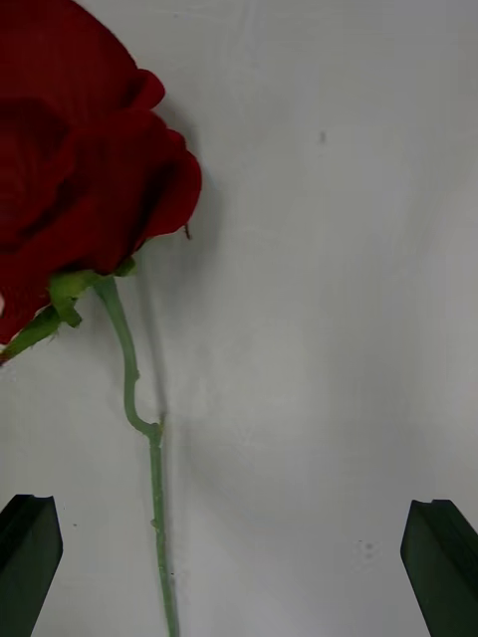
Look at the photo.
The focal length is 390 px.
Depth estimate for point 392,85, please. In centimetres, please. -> about 11.9 cm
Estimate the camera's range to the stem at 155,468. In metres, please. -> about 0.196 m
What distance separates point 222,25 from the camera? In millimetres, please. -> about 118 mm
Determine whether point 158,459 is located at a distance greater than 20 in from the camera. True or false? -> false
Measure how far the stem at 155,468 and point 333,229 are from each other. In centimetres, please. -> about 14.2 cm
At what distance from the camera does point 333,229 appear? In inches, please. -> about 5.5 in
